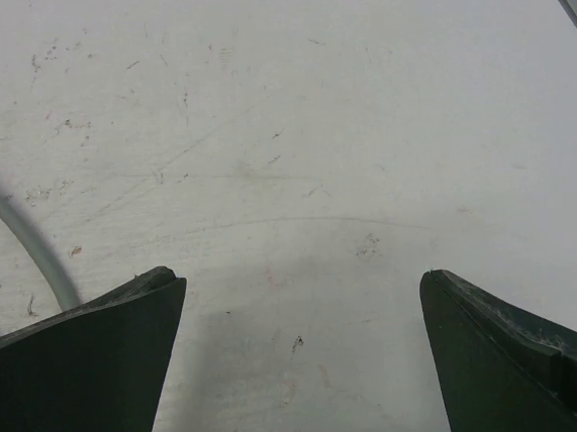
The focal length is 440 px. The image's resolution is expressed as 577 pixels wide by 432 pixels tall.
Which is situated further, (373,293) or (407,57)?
(407,57)

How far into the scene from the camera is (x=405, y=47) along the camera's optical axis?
0.883 ft

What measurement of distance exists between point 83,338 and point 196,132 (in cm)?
16.0

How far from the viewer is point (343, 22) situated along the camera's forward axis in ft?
0.911

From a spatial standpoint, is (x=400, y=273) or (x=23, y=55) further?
(x=23, y=55)

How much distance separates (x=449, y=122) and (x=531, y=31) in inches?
4.23

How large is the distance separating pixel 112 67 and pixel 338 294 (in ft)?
0.589

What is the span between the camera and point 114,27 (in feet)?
0.876

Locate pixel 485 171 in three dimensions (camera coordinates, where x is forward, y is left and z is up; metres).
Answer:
(0.226, -0.104, 0.024)

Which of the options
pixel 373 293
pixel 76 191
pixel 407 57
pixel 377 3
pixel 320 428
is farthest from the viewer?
pixel 377 3

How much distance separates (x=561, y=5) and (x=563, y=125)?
0.387 feet

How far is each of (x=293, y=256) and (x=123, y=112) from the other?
121 mm

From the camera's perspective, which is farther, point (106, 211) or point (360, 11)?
point (360, 11)

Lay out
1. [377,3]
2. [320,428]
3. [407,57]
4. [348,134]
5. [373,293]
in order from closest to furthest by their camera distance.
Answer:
[320,428] < [373,293] < [348,134] < [407,57] < [377,3]

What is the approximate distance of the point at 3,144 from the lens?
22.4 centimetres

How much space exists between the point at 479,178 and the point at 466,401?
14.5 centimetres

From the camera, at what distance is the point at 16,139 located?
0.226 meters

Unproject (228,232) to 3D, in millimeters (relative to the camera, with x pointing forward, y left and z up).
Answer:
(204, 27, -8)

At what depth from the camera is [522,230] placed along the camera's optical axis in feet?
0.687

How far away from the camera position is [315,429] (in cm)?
16.5

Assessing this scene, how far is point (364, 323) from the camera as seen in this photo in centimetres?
18.5

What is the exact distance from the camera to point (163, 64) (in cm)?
25.4

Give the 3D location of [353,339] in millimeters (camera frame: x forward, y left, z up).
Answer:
(182, -27, -52)
